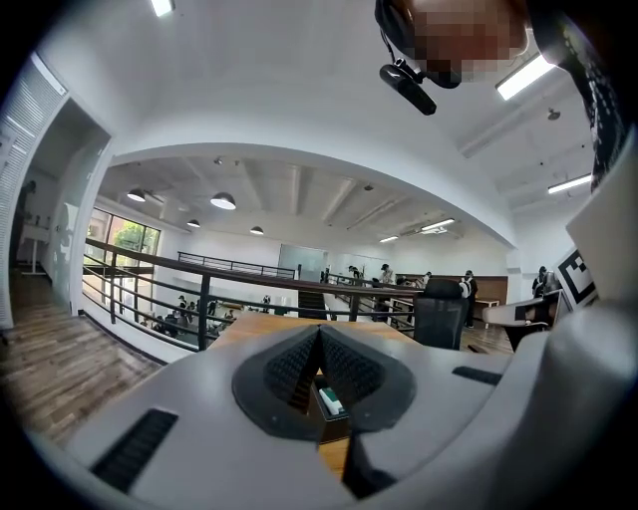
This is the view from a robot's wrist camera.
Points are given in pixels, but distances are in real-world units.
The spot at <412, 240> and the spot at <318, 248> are 13 feet apart.
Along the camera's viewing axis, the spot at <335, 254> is 22 feet out.
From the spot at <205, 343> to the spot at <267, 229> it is 19 feet.
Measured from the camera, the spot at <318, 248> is 22 feet away.
